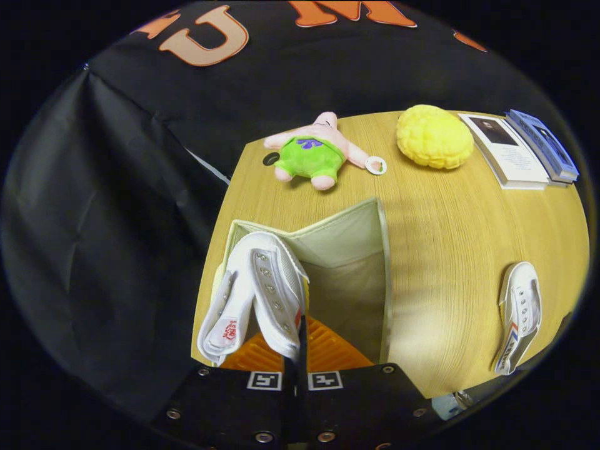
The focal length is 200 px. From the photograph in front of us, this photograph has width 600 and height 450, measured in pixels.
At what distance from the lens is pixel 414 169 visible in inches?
14.63

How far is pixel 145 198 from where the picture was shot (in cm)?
59.4

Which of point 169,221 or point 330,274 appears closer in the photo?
point 330,274

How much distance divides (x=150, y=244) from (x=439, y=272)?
831 millimetres

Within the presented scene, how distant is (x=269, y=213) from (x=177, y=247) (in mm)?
474

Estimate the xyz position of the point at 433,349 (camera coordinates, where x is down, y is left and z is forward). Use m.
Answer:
(0.213, -0.206, 0.204)

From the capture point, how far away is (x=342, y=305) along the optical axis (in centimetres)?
30.3

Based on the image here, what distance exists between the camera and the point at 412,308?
256 millimetres

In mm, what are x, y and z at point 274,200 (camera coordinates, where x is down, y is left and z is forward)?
(-67, 61, 492)

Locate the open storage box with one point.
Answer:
(381, 250)

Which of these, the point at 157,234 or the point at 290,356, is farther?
the point at 157,234

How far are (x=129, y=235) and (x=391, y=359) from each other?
81.6cm

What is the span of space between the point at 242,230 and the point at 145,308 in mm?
631

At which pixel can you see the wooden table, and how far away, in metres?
(453,250), 0.268 metres

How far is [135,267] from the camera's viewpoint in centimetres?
52.7

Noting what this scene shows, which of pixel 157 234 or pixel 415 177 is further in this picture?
pixel 157 234

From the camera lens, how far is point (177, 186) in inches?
27.89

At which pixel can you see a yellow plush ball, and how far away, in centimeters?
[433, 136], 27.7 centimeters

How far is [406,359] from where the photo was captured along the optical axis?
0.215m

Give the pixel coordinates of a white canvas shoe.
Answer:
[259, 290]

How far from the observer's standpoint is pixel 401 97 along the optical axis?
487 mm
